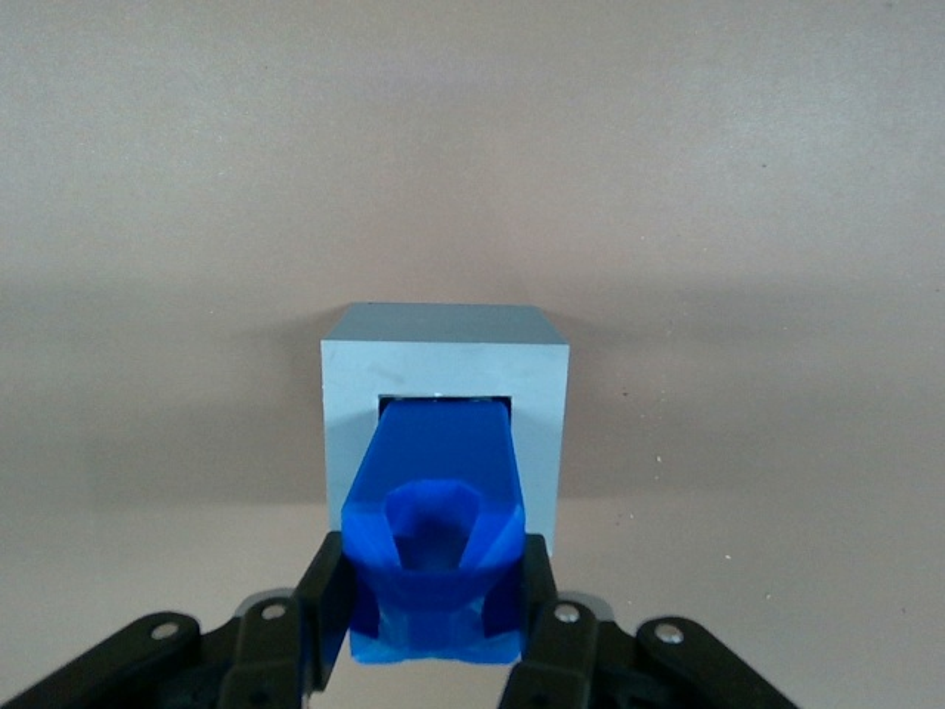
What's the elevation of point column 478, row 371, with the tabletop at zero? 3.1 inches.
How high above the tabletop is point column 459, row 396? 2.8 inches.
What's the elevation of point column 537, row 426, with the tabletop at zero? 3.0 inches.
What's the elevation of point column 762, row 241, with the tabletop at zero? 0.0 inches.
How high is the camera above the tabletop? 11.0 inches.
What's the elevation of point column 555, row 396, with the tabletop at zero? 3.1 inches.
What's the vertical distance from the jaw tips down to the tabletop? 5.6 inches.
